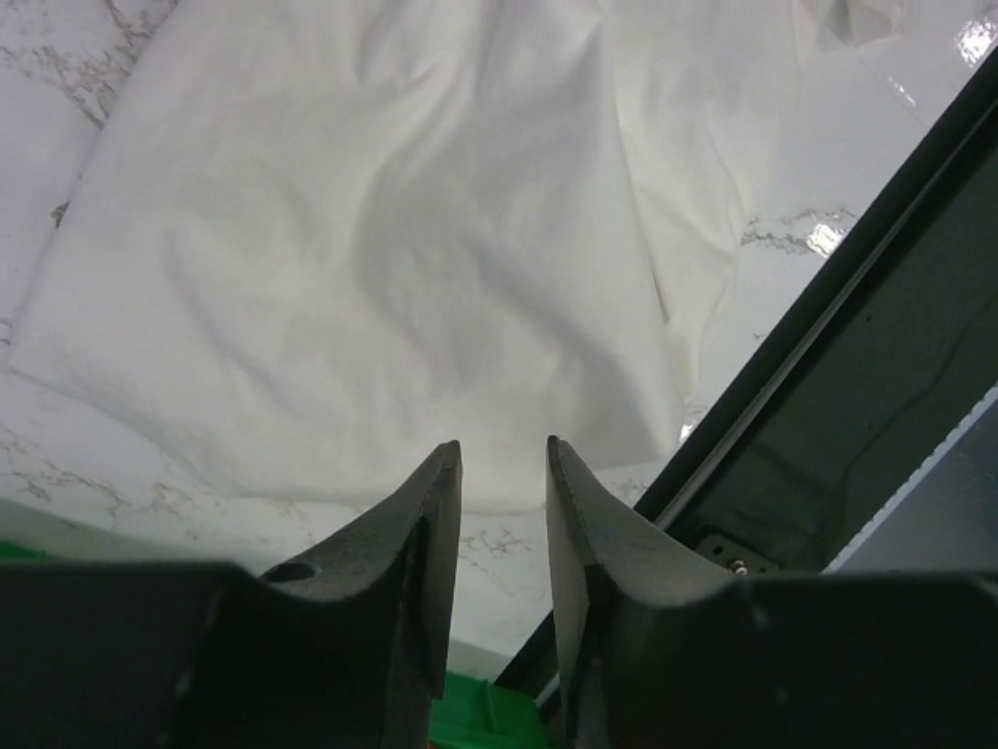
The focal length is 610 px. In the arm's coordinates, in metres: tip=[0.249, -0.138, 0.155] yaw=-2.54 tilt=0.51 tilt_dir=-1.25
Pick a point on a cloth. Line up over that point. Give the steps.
Cloth: at (368, 233)
Spot straight below the gripper: (456, 298)
Offset right in the picture ≈ -0.037 m
Offset up in the picture ≈ 0.031 m
Picture right, in the arm's axes = (cos(yaw), sin(yaw)) = (cos(-2.54), sin(-2.54)) = (-0.824, -0.566)
Picture up, in the arm's axes = (-sin(yaw), cos(yaw)) = (0.566, -0.824)
Move = offset right · picture right + offset up · picture up = -0.037 · (-0.824, -0.566) + 0.031 · (0.566, -0.824) = (0.048, -0.005) m
Goal = tip + move = (0.249, -0.138) + (0.048, -0.005) = (0.297, -0.143) m
Length of the move = √(0.048² + (-0.005)²) = 0.048 m
Lined up to begin with (within 0.02 m)? 0.048 ≥ 0.02, so no
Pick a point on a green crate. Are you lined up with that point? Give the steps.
Green crate: at (476, 717)
Spot straight below the gripper: (456, 298)
Offset right in the picture ≈ -0.001 m
Offset up in the picture ≈ -0.240 m
Picture right, in the arm's axes = (cos(yaw), sin(yaw)) = (cos(-2.54), sin(-2.54)) = (-0.824, -0.566)
Picture up, in the arm's axes = (-sin(yaw), cos(yaw)) = (0.566, -0.824)
Move = offset right · picture right + offset up · picture up = -0.001 · (-0.824, -0.566) + (-0.240) · (0.566, -0.824) = (-0.135, 0.198) m
Goal = tip + move = (0.249, -0.138) + (-0.135, 0.198) = (0.114, 0.060) m
Length of the move = √((-0.135)² + 0.198²) = 0.240 m
Lined up (within 0.02 m)? 0.240 ≥ 0.02, so no
